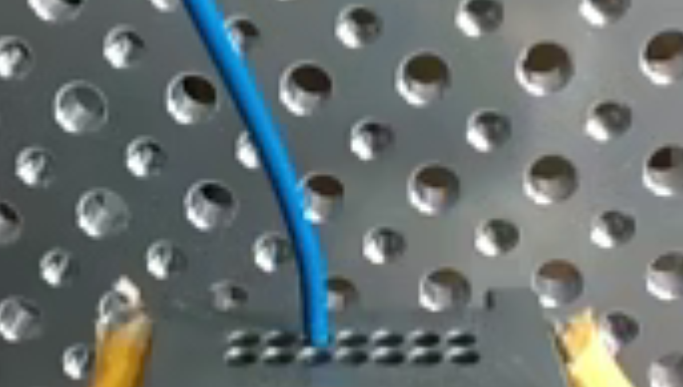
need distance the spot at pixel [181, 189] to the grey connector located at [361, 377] 4.1 in
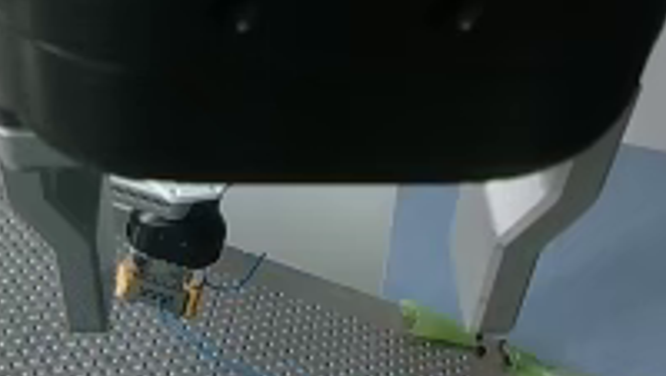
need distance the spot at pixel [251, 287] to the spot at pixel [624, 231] 22.1 in
